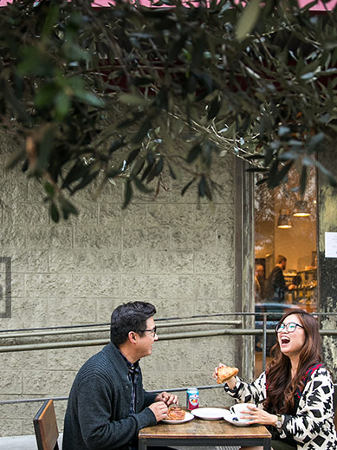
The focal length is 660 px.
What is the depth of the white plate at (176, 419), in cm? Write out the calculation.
Edge pixels: (162, 419), (194, 419)
Actual span ~ 16.8 cm
Span in pixels = 194 - 162 = 32 px
Depth = focal length * actual span / span in pixels = 660 * 16.8 / 32 = 346.5 cm
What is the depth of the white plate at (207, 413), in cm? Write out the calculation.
Edge pixels: (191, 411), (227, 412)
Actual span ~ 20.7 cm
Span in pixels = sqrt((227 - 191)**2 + (412 - 411)**2) = 36 px
Depth = focal length * actual span / span in pixels = 660 * 20.7 / 36 = 379.5 cm
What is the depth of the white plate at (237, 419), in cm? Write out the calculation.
Edge pixels: (223, 418), (255, 425)
Actual span ~ 17.4 cm
Span in pixels = sqrt((255 - 223)**2 + (425 - 418)**2) = 33 px
Depth = focal length * actual span / span in pixels = 660 * 17.4 / 33 = 348.0 cm
